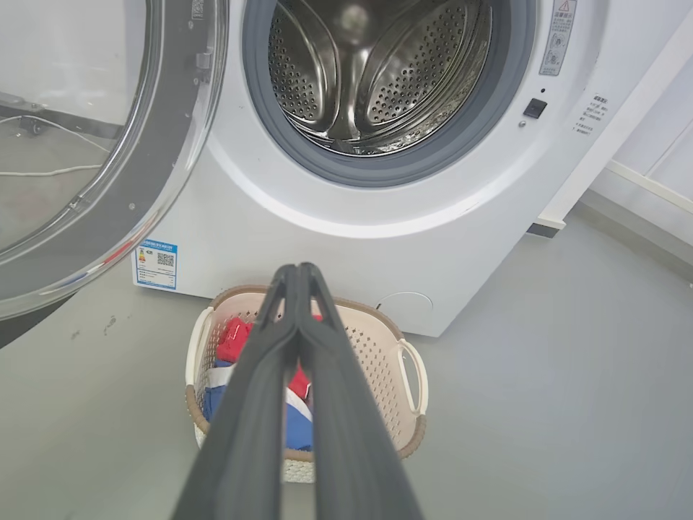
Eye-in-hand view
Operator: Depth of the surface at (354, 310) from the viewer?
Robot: 22.9 inches
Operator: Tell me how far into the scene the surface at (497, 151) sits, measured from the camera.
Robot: 20.0 inches
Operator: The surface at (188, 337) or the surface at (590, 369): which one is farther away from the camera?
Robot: The surface at (590, 369)
